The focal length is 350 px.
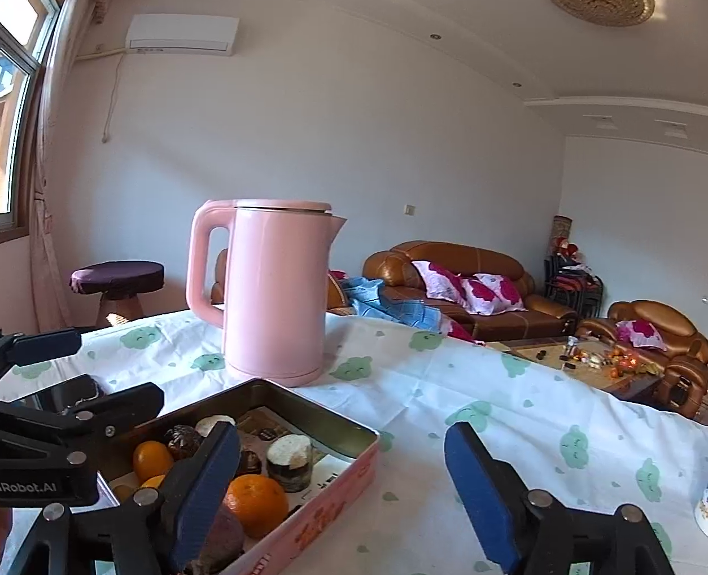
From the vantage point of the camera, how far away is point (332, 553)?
0.185 meters

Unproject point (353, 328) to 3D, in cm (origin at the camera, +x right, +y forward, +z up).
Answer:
(0.0, 52.9, -6.2)

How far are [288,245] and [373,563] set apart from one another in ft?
1.069

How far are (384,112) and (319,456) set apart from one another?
2.951 m

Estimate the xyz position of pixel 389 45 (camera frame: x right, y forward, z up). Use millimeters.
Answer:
(338, 2562, 2206)

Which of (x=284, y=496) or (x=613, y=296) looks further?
(x=613, y=296)

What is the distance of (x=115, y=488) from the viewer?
6.80 inches

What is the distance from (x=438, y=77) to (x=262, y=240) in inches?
130.39

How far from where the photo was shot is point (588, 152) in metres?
3.627

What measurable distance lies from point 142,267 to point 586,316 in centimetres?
428.7

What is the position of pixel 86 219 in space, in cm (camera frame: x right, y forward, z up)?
(-180.8, 183.1, 54.0)

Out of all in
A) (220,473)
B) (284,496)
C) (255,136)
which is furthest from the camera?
(255,136)

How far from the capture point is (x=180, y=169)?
6.882 feet

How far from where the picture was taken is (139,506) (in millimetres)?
63

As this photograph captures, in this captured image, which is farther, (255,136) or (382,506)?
(255,136)

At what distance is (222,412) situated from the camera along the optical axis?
0.301 meters

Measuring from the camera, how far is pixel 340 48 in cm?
238.5

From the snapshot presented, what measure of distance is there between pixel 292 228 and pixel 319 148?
2.385 meters

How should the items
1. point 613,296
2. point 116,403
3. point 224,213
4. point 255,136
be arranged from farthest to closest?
1. point 613,296
2. point 255,136
3. point 224,213
4. point 116,403

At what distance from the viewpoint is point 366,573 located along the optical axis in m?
0.170

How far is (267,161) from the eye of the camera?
2378 millimetres

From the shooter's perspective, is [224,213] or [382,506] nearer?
[382,506]

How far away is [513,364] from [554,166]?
15.089ft
